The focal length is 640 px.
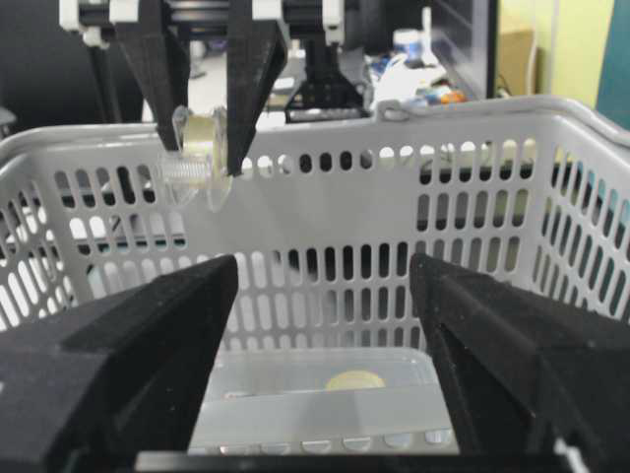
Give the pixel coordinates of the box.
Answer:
(315,393)

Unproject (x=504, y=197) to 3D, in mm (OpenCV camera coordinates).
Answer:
(129, -32, 426)

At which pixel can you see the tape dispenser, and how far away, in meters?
[194,157], 0.248 meters

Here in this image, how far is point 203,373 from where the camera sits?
131mm

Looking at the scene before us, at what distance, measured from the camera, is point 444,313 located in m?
0.13

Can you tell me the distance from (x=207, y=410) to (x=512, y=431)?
153mm

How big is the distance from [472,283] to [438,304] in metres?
0.01

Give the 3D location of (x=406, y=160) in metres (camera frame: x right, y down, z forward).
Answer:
(0.060, -0.054, 0.407)

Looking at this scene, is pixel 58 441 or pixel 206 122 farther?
pixel 206 122

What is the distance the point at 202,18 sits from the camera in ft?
0.90

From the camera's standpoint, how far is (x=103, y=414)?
0.273 ft

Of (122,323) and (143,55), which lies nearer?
(122,323)

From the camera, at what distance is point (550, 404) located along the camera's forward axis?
0.08 m

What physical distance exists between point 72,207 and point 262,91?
22.0 centimetres

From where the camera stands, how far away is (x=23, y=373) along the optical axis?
0.08 meters

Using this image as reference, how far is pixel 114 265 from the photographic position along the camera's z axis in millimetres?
440

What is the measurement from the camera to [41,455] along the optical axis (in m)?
0.07

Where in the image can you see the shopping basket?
(472, 127)

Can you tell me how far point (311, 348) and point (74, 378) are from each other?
388 mm

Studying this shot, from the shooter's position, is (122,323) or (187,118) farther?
(187,118)
